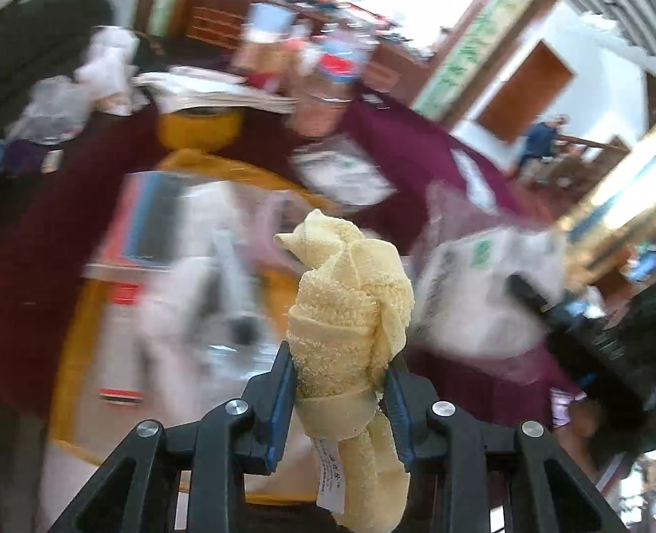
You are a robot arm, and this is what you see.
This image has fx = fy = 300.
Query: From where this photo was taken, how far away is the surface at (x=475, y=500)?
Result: 0.042 m
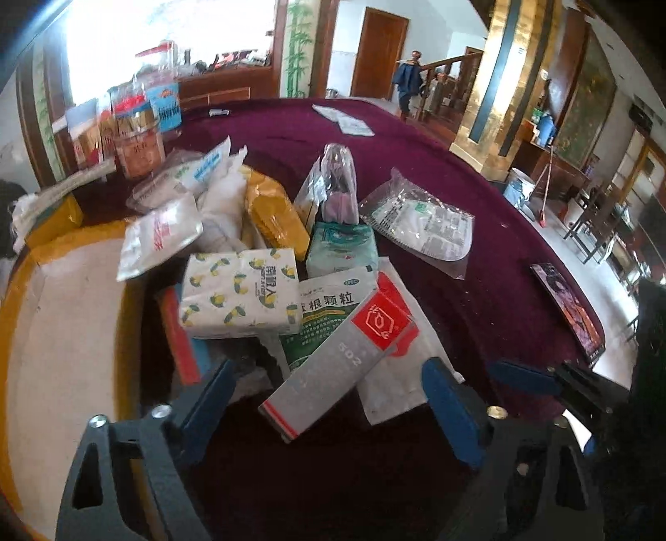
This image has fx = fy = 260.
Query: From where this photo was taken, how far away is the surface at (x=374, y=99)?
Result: 3.680 m
